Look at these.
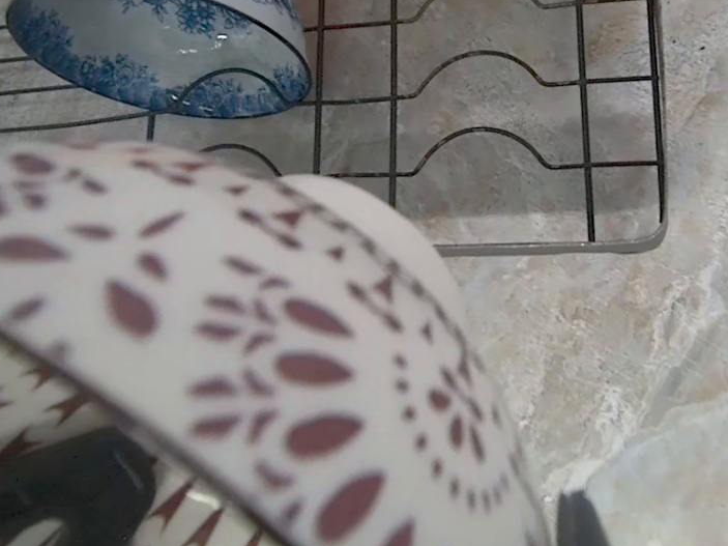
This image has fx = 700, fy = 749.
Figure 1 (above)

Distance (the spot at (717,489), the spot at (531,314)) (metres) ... 0.104
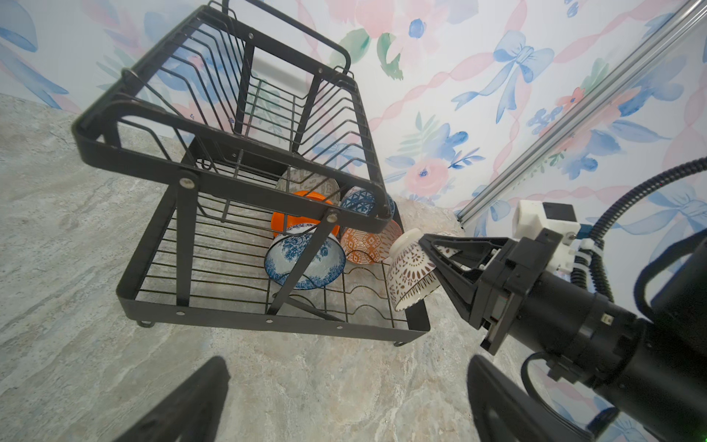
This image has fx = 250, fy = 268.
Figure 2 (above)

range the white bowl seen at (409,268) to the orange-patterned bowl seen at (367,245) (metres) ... 0.252
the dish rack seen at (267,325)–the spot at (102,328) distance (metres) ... 0.178
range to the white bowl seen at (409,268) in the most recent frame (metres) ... 0.258
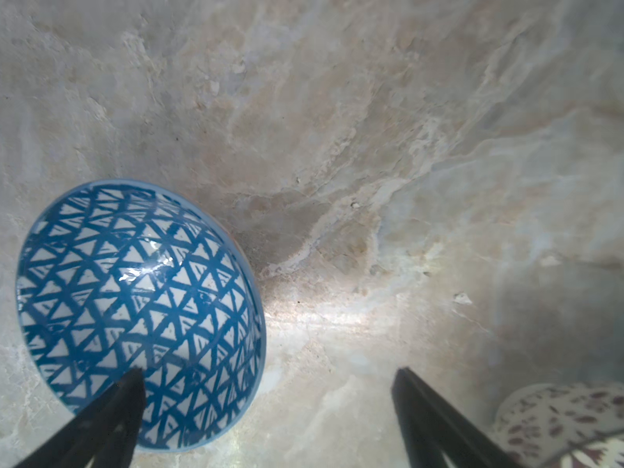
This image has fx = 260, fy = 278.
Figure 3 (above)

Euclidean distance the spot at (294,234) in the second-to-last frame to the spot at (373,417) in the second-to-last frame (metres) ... 0.267
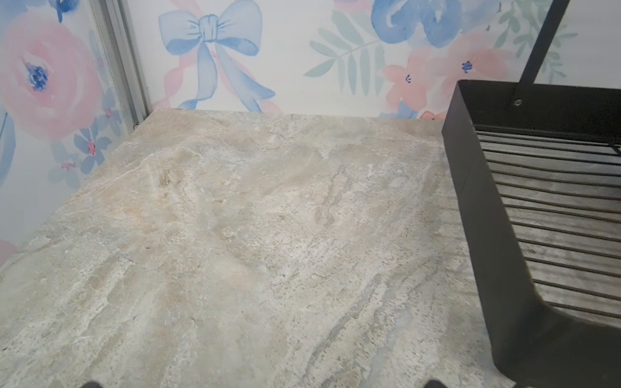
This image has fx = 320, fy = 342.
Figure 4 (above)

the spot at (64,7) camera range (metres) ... 0.342
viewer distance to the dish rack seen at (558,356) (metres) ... 0.158
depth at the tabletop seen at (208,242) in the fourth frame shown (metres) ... 0.259
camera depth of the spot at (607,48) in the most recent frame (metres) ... 0.435
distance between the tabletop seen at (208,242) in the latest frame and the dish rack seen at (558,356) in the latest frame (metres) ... 0.221
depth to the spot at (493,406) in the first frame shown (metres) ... 0.082
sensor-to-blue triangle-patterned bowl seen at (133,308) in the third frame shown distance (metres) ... 0.142
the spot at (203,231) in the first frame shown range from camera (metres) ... 0.071
